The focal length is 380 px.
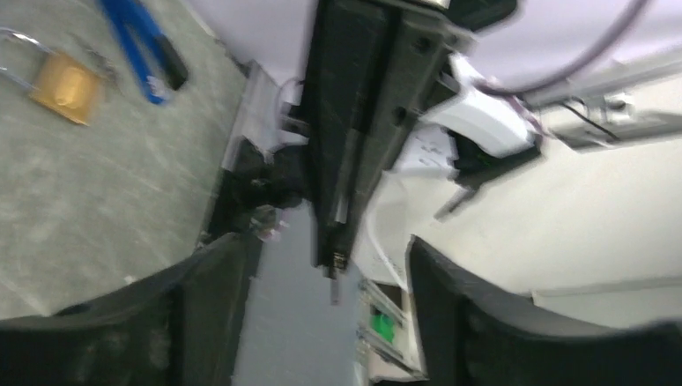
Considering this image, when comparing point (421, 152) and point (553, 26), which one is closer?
point (421, 152)

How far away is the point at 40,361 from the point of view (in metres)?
0.050

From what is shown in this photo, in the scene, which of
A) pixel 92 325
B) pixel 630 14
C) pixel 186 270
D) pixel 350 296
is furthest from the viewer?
pixel 350 296

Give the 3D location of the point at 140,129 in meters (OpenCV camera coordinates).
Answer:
(-0.253, -0.080, 0.476)

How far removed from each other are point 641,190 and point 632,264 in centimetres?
85.2

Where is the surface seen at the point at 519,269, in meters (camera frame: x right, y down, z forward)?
(1.026, 0.439, 2.181)

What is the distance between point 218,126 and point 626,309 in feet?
8.523

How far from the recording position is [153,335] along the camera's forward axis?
0.253ft

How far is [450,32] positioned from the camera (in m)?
0.172

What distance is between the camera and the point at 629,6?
2.047 ft

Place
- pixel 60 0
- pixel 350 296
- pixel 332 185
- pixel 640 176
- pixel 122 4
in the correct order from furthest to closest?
pixel 640 176 → pixel 350 296 → pixel 122 4 → pixel 60 0 → pixel 332 185

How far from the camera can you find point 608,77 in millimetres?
708

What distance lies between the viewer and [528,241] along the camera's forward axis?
1860mm

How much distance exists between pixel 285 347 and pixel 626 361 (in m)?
0.656

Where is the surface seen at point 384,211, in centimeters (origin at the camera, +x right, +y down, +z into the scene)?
(13.1, 5.5, 114.6)

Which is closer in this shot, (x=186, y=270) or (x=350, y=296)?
(x=186, y=270)

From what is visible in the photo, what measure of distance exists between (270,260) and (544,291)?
241.5 centimetres

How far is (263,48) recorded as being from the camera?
733 mm

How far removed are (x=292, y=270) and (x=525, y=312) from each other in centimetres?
65.4

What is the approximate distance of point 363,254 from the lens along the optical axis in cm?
89.8

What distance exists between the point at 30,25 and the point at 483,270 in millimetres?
2226

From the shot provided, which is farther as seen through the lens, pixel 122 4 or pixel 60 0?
pixel 122 4

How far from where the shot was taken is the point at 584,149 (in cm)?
65.3
